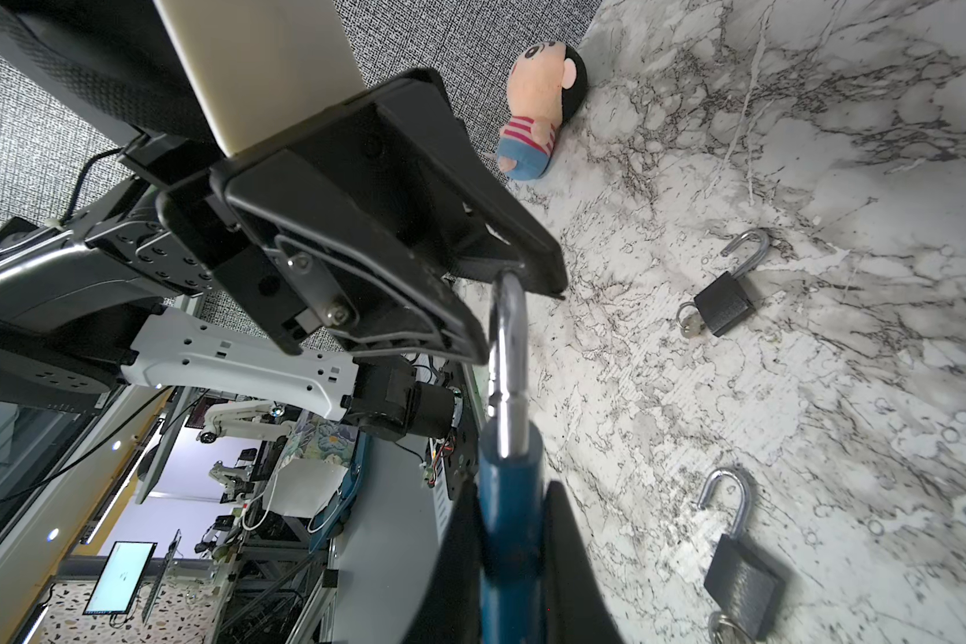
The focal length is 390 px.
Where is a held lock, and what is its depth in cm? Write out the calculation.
Pixel: (510, 509)
Endpoints: (478, 458), (542, 458)
Apparent size = 542 - 478 = 64 px
Real size ≈ 1.2 cm
Depth = focal length · real size / apparent size = 390 · 1.2 / 64 = 7.3 cm
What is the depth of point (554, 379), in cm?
38.3
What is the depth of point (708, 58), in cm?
35.3
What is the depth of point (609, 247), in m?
0.381
